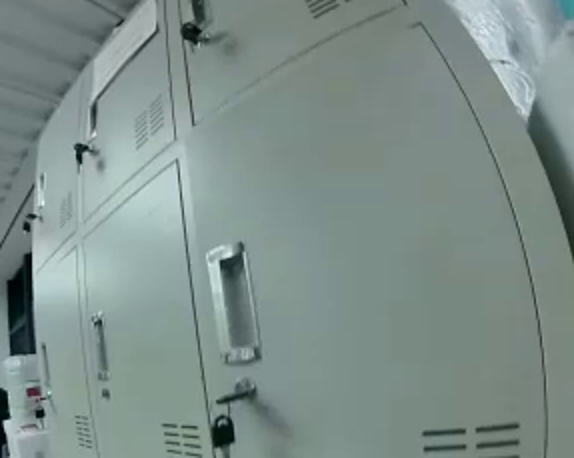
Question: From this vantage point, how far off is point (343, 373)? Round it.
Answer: I'd say 21 centimeters.

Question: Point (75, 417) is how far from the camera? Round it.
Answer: It's 40 centimeters away.

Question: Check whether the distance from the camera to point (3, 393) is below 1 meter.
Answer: no

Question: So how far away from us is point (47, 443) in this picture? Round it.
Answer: Somewhere near 108 centimeters.

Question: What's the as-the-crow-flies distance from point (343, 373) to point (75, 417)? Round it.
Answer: approx 53 centimeters

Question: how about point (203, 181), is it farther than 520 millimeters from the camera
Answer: no

